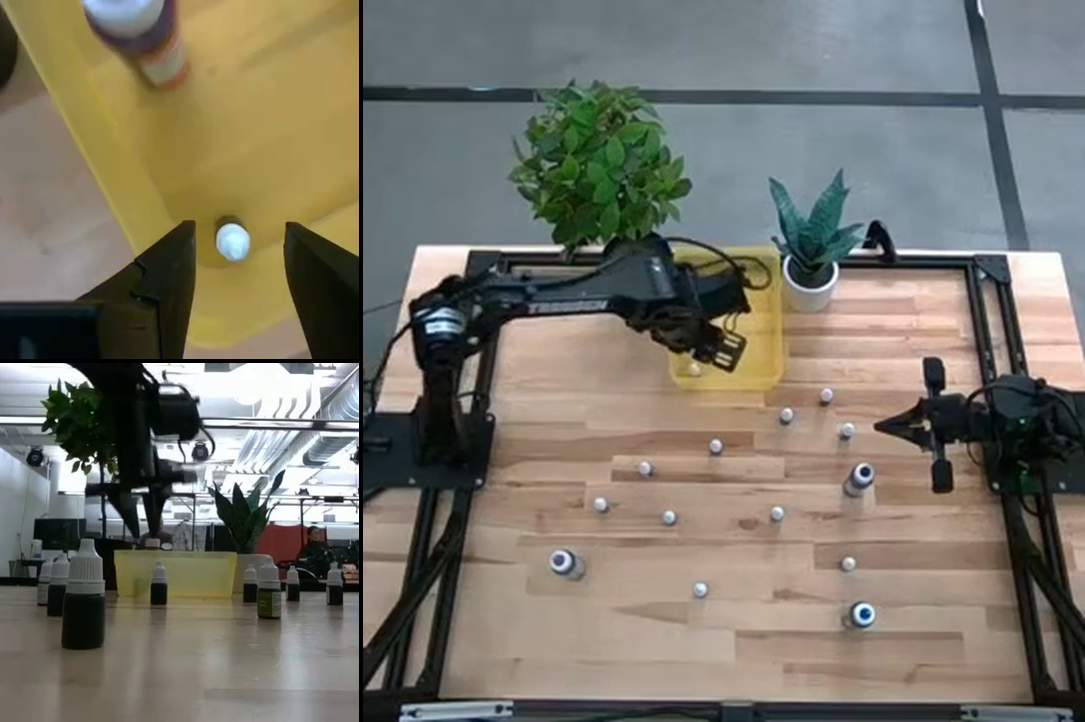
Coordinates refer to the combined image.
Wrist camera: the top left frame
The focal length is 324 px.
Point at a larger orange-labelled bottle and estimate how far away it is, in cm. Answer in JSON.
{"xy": [144, 36], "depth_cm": 10.9}
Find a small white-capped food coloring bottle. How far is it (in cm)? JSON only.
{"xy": [233, 240], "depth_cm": 17.2}
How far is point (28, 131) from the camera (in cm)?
19.6
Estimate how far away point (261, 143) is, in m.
0.200
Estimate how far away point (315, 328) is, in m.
0.082
